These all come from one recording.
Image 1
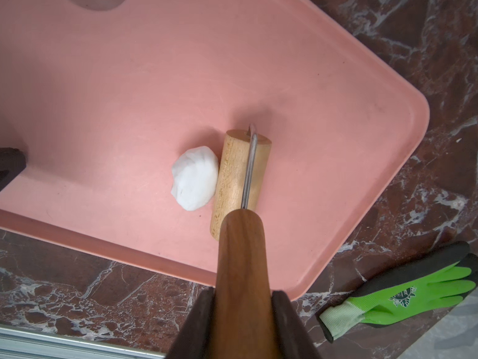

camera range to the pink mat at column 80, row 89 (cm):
16.6
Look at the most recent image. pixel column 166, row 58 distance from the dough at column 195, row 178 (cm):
9.1
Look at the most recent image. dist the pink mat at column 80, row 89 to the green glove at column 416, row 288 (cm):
45.6
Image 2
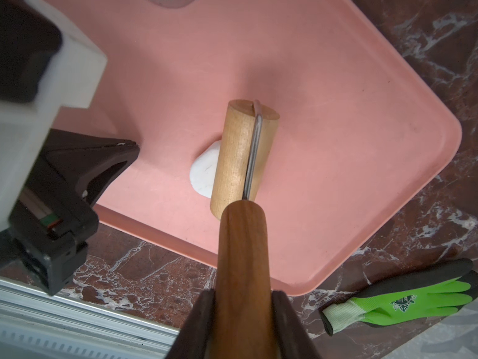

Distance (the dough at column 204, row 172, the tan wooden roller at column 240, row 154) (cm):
6.1
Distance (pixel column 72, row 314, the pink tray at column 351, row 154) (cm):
42.1
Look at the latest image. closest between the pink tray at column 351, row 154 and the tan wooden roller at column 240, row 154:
tan wooden roller
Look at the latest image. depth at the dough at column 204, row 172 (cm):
19.9
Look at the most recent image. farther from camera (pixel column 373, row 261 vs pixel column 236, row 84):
pixel column 373, row 261
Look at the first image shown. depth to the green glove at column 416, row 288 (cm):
29.5
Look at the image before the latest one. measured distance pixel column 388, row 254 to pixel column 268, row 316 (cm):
29.5
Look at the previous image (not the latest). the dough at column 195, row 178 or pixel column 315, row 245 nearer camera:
dough at column 195, row 178
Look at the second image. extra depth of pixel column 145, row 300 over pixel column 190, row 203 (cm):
6.9
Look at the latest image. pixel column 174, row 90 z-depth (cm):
17.8
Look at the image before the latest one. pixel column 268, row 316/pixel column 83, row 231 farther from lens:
pixel column 83, row 231
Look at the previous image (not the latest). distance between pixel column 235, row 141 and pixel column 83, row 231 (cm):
18.5
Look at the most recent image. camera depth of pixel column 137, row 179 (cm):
21.3
